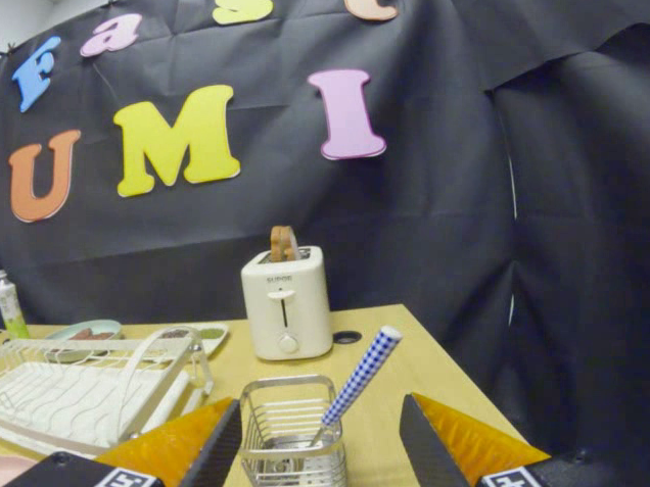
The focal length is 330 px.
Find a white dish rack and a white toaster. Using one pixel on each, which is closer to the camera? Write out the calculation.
White dish rack: at (66, 405), depth ≈ 31.3 cm
White toaster: at (285, 290), depth ≈ 45.9 cm
Compare the depths: 31.3 < 45.9
Closer: white dish rack
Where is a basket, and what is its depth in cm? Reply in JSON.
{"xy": [312, 469], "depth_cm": 20.4}
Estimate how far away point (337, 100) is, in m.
0.742
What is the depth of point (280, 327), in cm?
46.9
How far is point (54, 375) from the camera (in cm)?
37.8
